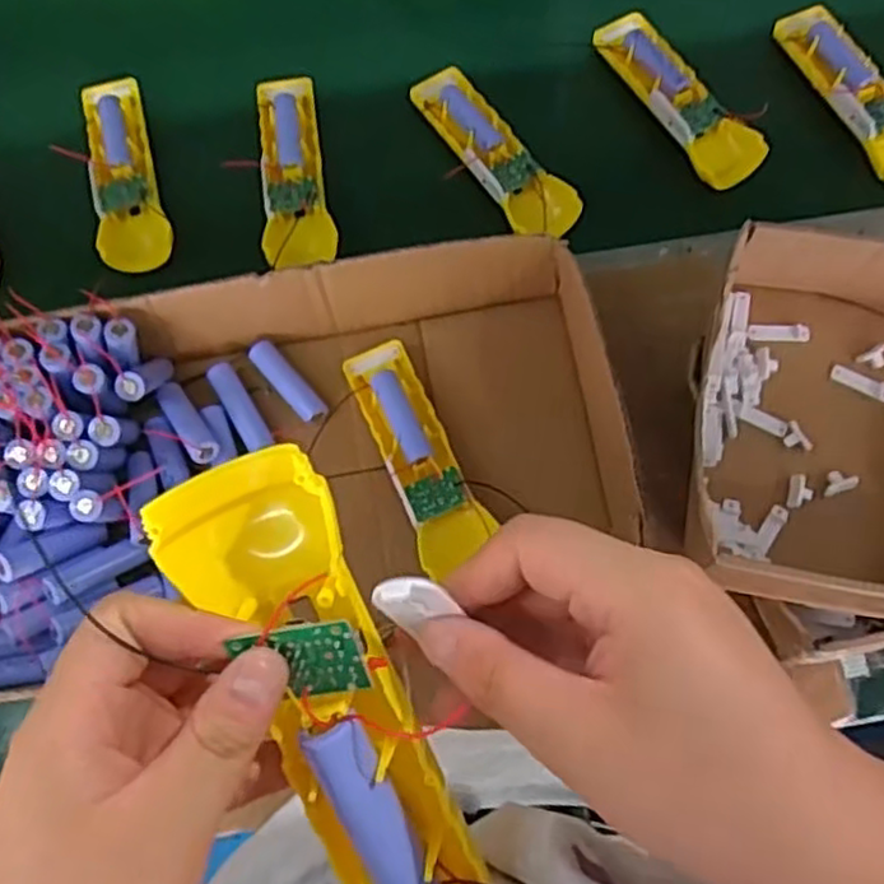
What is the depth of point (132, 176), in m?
0.609
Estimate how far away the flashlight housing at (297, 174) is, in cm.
61.5
